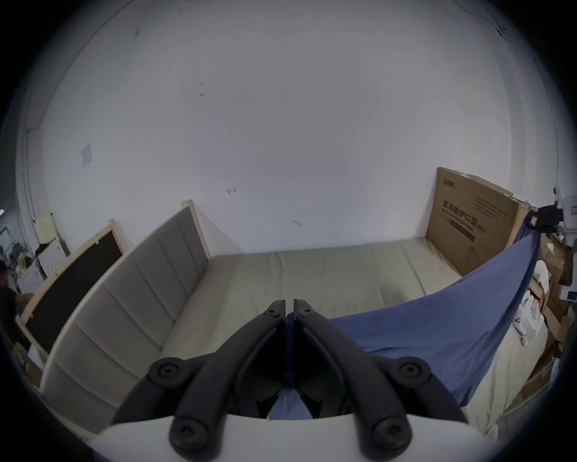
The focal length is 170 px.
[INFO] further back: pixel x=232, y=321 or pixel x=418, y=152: Pixel x=418, y=152
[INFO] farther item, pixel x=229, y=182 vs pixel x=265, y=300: Pixel x=229, y=182
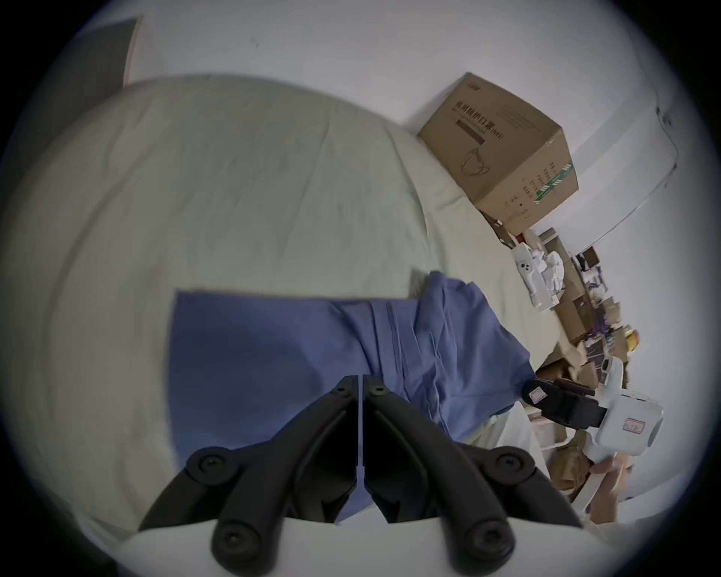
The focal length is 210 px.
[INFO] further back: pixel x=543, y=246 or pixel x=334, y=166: Pixel x=543, y=246
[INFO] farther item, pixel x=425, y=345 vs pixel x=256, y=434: Pixel x=425, y=345
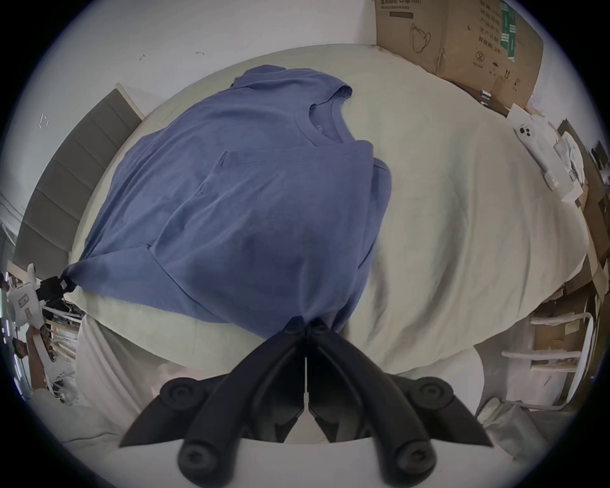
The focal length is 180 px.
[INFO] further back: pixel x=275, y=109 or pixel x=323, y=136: Pixel x=275, y=109
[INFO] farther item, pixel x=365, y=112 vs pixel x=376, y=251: Pixel x=365, y=112
